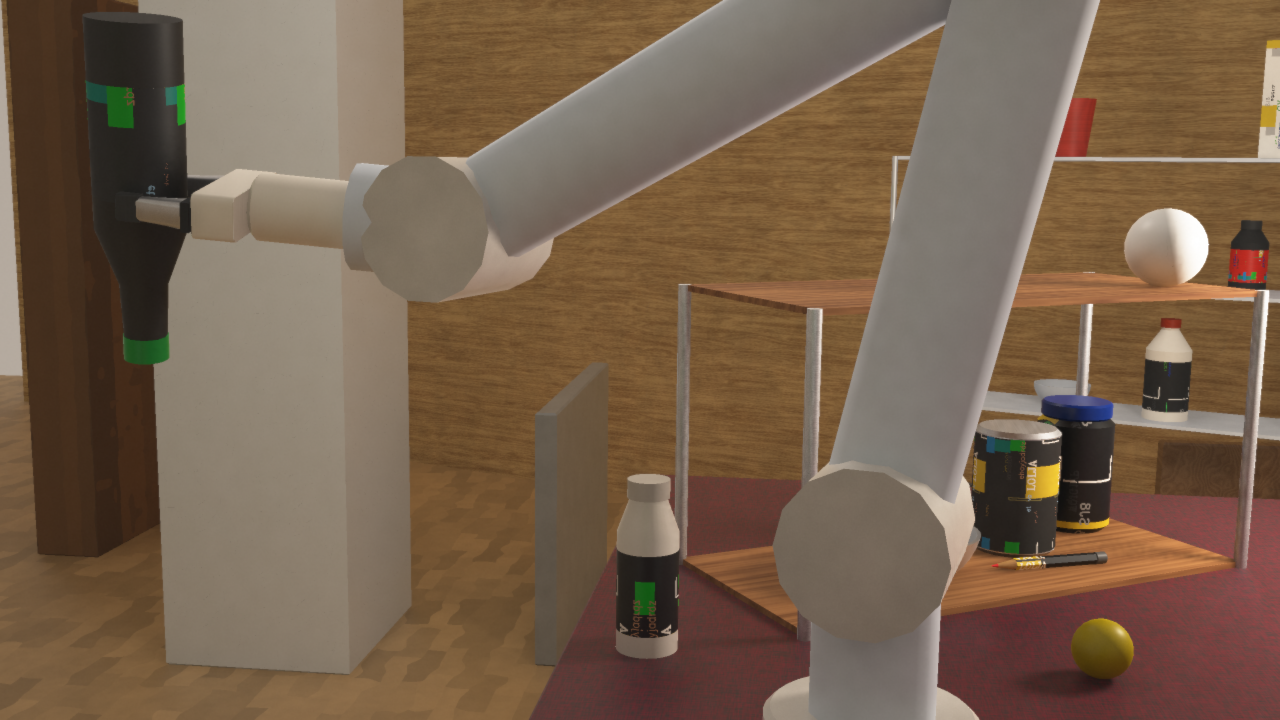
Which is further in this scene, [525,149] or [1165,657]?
[1165,657]

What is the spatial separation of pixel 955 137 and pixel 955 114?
0.037 feet

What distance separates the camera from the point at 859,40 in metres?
0.690

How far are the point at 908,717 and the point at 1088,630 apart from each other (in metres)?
0.228

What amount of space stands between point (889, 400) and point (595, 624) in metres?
0.381

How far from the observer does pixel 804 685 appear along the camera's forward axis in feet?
2.547

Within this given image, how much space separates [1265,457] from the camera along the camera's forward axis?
225.6 centimetres

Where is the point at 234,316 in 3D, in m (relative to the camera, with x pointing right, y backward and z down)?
(-0.774, -2.506, -0.083)

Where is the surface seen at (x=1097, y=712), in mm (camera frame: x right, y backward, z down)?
(289, -829, 223)

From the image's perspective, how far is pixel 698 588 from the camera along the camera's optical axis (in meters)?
1.063

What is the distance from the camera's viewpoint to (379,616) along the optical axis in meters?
2.759

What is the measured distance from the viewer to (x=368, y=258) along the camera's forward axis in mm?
842

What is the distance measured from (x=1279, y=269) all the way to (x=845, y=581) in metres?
2.768

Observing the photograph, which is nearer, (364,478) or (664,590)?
(664,590)

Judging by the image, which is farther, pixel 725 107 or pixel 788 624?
pixel 788 624

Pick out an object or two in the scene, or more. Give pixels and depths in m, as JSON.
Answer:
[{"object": "ball", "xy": [1166, 247], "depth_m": 1.093}, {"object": "can", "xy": [1016, 487], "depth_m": 1.128}]

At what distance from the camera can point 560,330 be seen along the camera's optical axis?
409.1 cm

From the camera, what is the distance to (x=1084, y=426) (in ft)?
3.939
